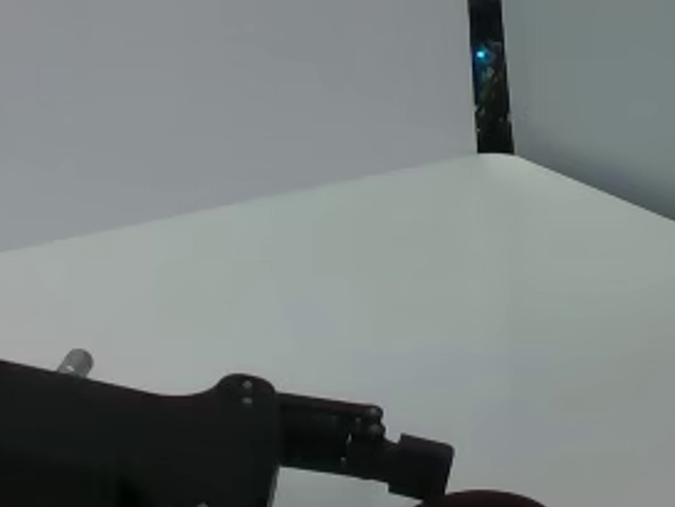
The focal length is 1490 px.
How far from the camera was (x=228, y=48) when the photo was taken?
34.20 inches

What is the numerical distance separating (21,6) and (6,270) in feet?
0.469

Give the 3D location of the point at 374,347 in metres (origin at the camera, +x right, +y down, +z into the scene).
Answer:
(0.017, 0.042, 0.669)

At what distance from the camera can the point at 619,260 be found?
0.751 metres

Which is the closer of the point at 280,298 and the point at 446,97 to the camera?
the point at 280,298

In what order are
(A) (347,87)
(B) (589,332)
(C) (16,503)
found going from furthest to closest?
(A) (347,87) > (B) (589,332) > (C) (16,503)

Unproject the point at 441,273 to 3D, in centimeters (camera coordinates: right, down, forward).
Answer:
(5.2, 1.0, 75.4)

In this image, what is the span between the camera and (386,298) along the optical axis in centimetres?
72.6

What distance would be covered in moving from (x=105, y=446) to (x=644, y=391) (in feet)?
0.849

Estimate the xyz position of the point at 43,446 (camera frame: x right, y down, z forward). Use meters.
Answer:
(-0.081, 0.053, 0.423)

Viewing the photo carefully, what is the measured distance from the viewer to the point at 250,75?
0.879m

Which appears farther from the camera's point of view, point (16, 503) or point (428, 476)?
point (428, 476)

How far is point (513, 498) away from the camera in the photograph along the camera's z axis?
47.3 centimetres

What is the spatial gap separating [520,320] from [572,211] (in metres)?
0.164

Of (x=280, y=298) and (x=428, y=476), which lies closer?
(x=428, y=476)

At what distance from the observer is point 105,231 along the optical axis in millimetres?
871

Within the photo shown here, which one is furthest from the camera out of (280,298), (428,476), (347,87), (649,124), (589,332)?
(347,87)

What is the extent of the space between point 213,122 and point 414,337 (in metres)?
0.255

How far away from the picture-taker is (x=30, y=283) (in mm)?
795

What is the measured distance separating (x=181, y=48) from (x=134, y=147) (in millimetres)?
63

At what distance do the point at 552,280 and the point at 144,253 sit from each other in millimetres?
231

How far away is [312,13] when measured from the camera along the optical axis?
883 mm

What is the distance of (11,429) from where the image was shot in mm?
427
